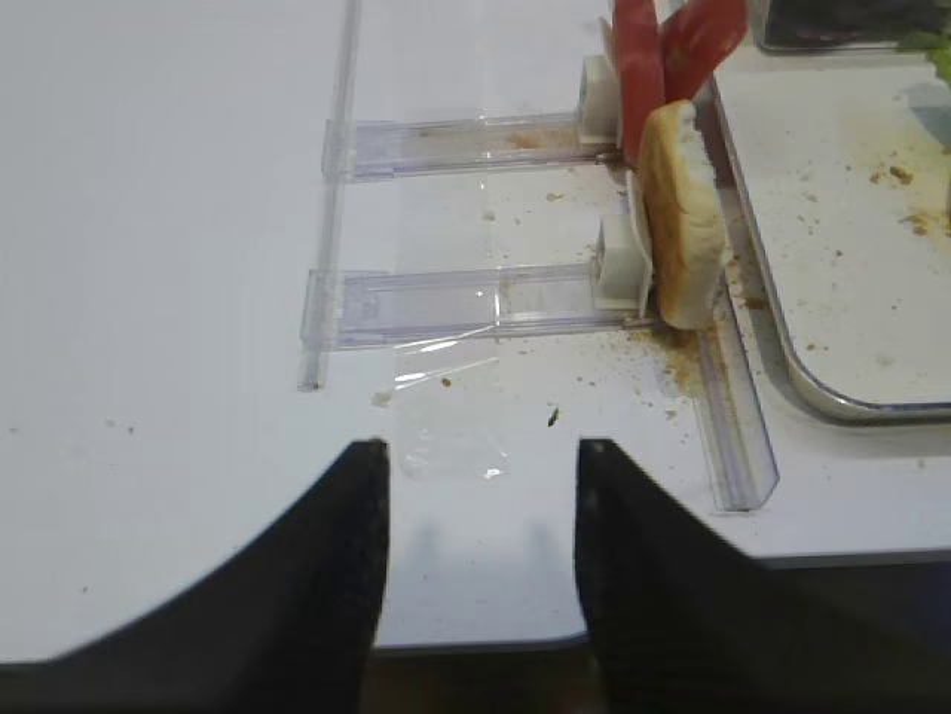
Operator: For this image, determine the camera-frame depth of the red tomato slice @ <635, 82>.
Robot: roughly 31.8 cm
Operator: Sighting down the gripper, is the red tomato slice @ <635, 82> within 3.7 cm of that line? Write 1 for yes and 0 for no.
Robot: 0
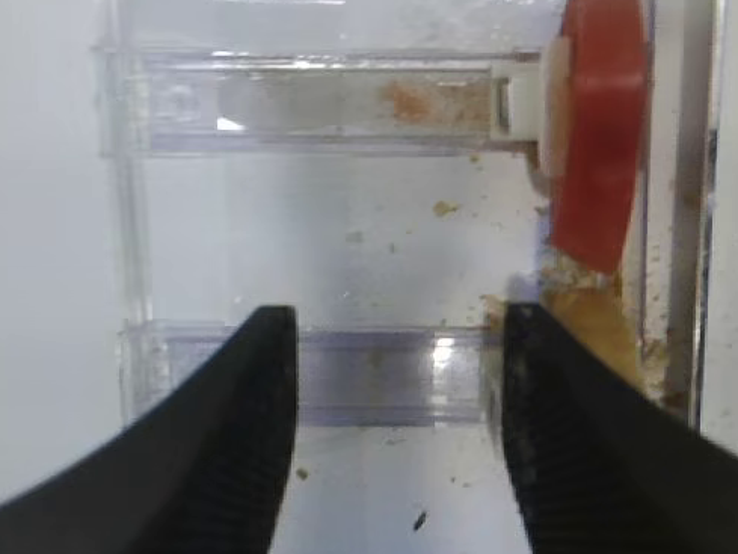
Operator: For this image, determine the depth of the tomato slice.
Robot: roughly 18.2 cm
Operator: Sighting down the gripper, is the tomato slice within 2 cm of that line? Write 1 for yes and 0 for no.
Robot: 0
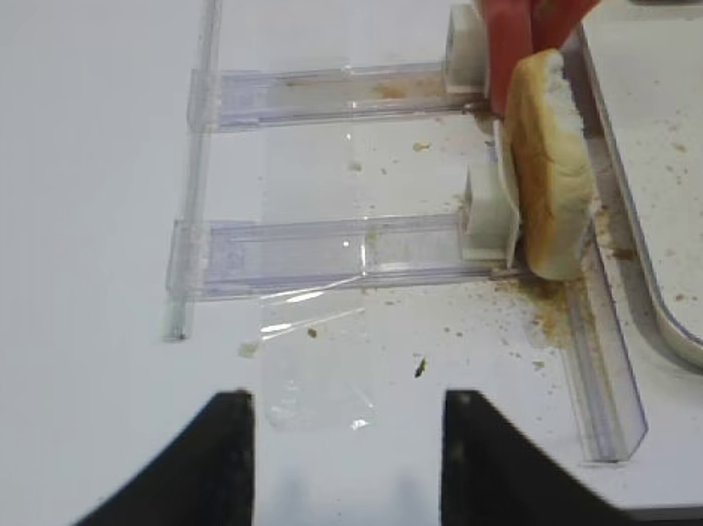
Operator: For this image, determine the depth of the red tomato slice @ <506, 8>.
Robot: roughly 31.7 cm
